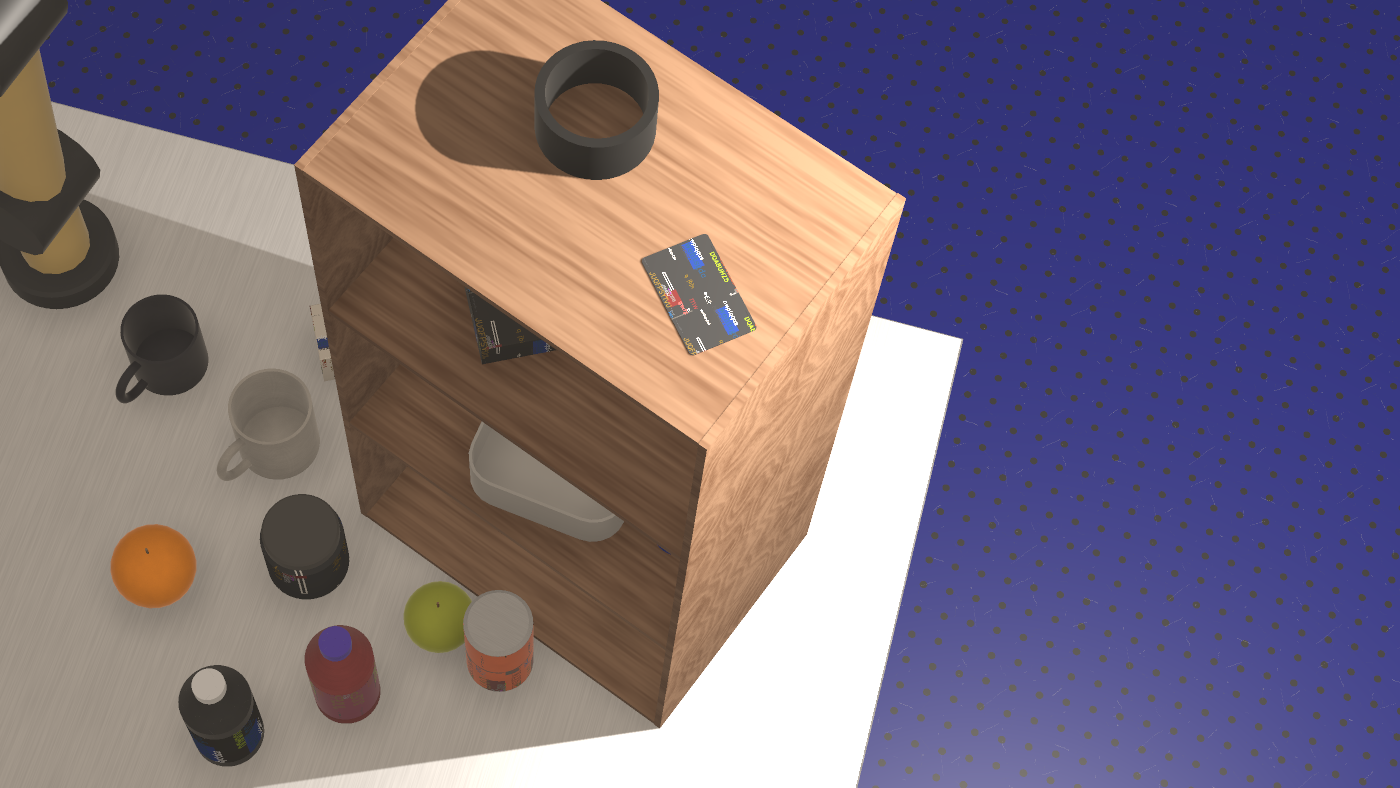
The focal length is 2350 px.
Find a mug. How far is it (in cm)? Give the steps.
Location: (271, 426)
Edges: (268, 369), (268, 478)
Span in pixels = 478 - 369 = 109 px
True span ≈ 11.0 cm
Distance = focal length · true span / span in pixels = 2350 · 11.0 / 109 = 237.2 cm
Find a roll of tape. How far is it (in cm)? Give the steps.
Location: (599, 70)
Edges: (596, 40), (596, 179)
Span in pixels = 179 - 40 = 139 px
True span ≈ 10.3 cm
Distance = focal length · true span / span in pixels = 2350 · 10.3 / 139 = 174.1 cm
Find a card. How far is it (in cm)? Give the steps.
Location: (699, 294)
Edges: (674, 246), (724, 342)
Span in pixels = √((724 - 674)² + (342 - 246)²) = 108 px
True span ≈ 8.3 cm
Distance = focal length · true span / span in pixels = 2350 · 8.3 / 108 = 180.6 cm
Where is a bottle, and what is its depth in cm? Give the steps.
Location: (221, 715)
Edges: (188, 730), (254, 701)
Span in pixels = √((254 - 188)² + (730 - 701)²) = 72 px
True span ≈ 6.6 cm
Distance = focal length · true span / span in pixels = 2350 · 6.6 / 72 = 215.4 cm
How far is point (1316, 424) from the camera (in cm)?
328.6
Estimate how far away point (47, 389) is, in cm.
242.0
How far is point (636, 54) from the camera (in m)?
1.74
